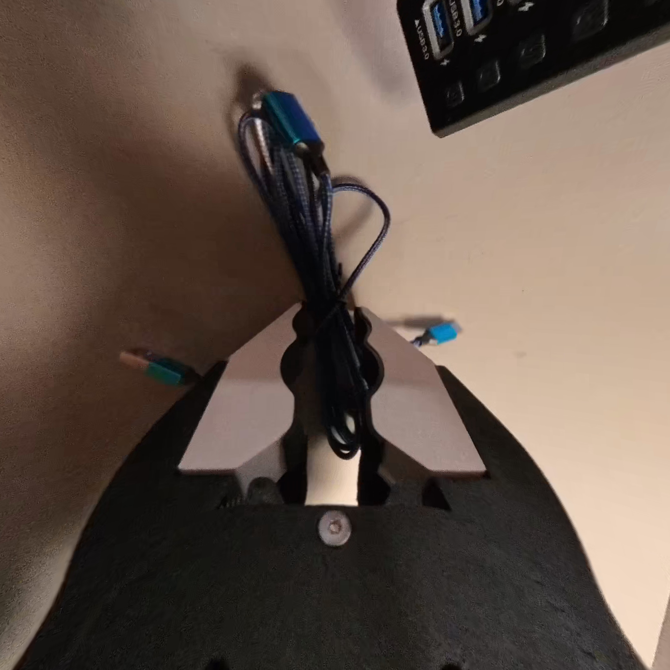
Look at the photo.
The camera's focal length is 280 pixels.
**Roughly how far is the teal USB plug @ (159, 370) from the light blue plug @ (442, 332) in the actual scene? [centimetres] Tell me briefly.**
Around 15.0 centimeters.

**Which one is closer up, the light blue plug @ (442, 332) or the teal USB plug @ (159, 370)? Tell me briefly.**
The teal USB plug is in front.

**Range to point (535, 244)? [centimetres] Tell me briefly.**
17.0 centimeters, roughly.

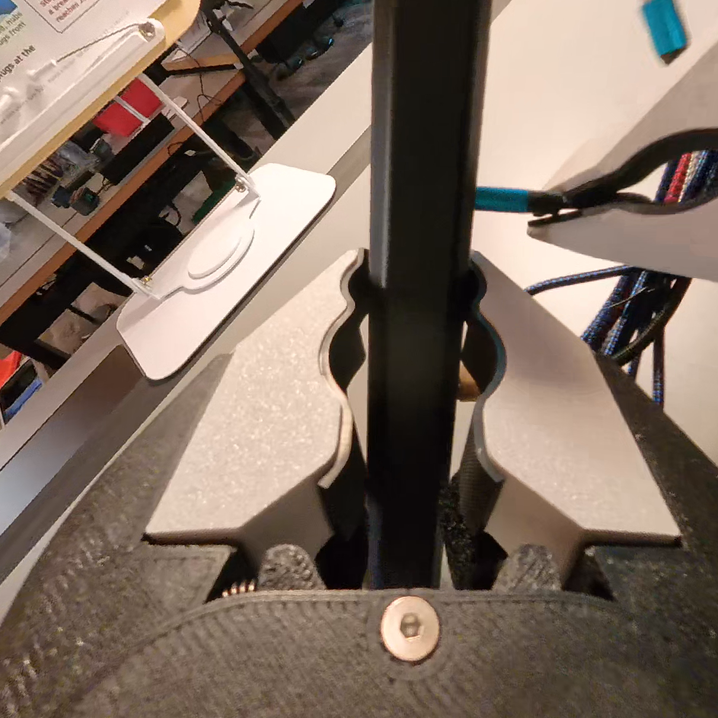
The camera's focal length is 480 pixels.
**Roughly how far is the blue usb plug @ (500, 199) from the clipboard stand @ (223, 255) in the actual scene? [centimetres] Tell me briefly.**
Around 36.3 centimeters.

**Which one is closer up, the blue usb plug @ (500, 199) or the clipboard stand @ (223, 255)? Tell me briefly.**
The blue usb plug is in front.

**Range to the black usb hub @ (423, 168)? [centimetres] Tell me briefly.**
9.8 centimeters, roughly.

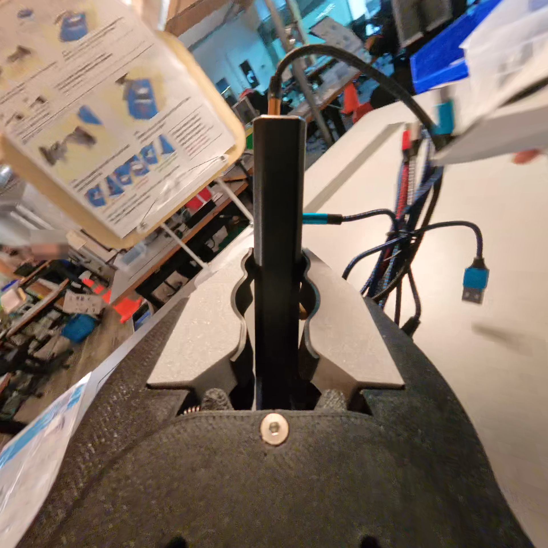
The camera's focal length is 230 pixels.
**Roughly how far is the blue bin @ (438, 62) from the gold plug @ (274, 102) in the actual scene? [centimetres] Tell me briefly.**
Around 80.3 centimeters.

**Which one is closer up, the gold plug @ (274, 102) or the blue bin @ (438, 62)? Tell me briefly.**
The gold plug is in front.

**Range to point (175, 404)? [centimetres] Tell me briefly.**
5.9 centimeters, roughly.

